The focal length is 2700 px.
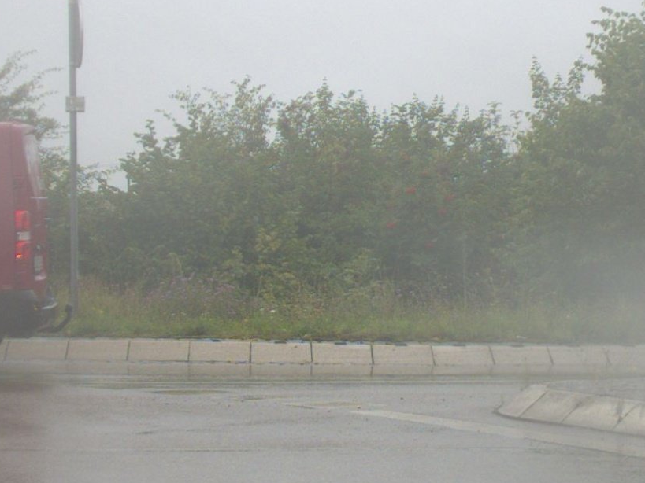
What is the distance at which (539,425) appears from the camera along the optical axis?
52.2 feet

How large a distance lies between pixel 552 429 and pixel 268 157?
16.0 m

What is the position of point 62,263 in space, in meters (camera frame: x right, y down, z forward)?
(-1.93, 0.17, 20.10)

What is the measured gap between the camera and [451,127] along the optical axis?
4094 centimetres

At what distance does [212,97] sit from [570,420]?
22.6 m

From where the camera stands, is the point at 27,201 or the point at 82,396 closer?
the point at 82,396

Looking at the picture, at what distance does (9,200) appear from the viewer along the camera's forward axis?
20095mm

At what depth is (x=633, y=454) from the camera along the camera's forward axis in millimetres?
15655

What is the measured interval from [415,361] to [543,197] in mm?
9395

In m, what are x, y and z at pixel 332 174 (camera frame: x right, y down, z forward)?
(0.14, -0.92, 37.14)

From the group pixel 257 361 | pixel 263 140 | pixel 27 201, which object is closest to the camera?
pixel 27 201

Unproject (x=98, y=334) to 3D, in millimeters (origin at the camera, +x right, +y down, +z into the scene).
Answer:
(-1706, 708, 20637)

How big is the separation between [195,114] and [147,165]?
21.5 feet

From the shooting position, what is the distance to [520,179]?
128ft

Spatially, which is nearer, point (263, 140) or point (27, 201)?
point (27, 201)

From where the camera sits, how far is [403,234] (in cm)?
3506

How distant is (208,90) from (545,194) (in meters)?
7.68

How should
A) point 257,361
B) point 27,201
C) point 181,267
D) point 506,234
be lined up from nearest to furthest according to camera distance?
point 27,201 → point 257,361 → point 181,267 → point 506,234

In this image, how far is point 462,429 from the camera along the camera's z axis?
15.8m

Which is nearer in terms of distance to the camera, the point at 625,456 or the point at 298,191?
the point at 625,456

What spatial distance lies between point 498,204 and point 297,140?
4.55 metres

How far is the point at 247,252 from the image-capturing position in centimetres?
3095

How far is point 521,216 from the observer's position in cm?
3849
